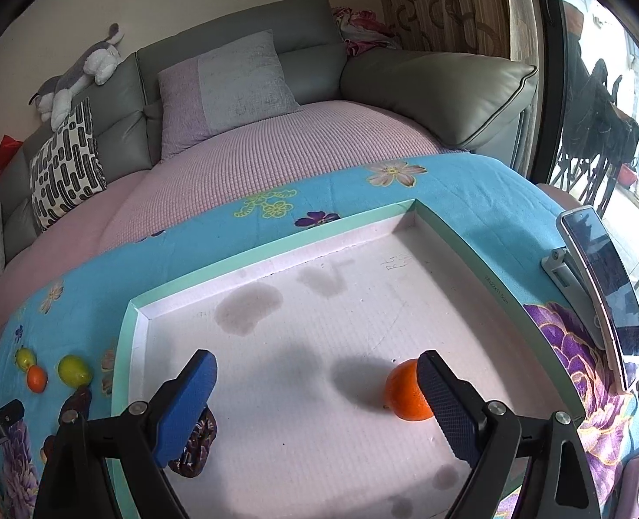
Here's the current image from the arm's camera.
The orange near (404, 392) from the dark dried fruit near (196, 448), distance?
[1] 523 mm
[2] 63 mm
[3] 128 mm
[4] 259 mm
3
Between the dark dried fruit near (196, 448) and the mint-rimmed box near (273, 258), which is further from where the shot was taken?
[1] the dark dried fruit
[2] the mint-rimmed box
2
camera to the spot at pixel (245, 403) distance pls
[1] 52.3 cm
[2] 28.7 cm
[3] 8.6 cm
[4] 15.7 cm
4
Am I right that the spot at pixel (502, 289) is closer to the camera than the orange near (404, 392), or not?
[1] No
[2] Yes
1
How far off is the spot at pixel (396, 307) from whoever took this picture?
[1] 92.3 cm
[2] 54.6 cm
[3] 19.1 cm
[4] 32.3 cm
3
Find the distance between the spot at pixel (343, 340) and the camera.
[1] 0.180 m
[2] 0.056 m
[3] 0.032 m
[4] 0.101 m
1
